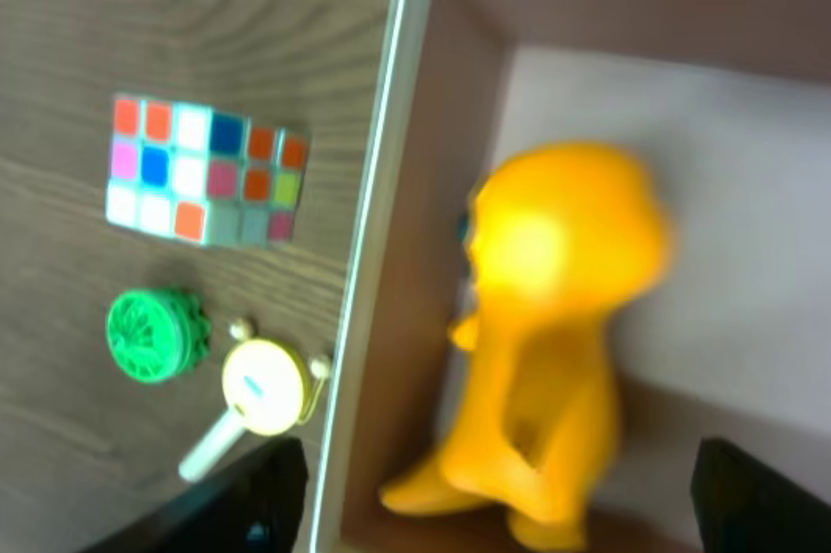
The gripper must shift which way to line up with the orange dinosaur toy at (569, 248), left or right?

Right

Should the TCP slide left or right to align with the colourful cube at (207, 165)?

Left

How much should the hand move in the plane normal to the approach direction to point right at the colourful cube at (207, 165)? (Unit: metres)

0.115 m to the left, 0.029 m up

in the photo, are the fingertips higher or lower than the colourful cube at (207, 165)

Lower

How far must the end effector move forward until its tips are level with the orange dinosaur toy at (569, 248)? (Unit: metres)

0.073 m

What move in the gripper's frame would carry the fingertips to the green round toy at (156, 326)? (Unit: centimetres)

18.0 cm to the left, 6.4 cm down, 16.2 cm forward

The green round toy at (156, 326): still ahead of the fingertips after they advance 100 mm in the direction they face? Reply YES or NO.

YES

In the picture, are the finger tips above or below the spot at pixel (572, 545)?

Above

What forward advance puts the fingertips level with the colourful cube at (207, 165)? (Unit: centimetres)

13.1 cm

